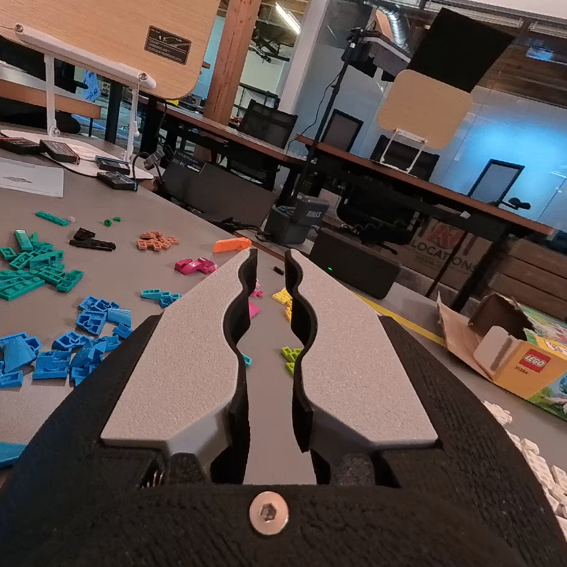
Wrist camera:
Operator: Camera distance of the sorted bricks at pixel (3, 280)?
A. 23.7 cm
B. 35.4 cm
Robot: A
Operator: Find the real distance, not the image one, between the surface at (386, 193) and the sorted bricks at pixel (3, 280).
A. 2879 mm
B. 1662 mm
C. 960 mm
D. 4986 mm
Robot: B
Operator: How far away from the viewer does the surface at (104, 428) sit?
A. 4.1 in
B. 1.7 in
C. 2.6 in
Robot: C
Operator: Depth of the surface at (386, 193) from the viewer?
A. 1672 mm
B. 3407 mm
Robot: A
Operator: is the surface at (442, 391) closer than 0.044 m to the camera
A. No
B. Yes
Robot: A
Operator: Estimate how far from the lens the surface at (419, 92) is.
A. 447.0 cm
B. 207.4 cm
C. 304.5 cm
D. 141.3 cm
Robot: D
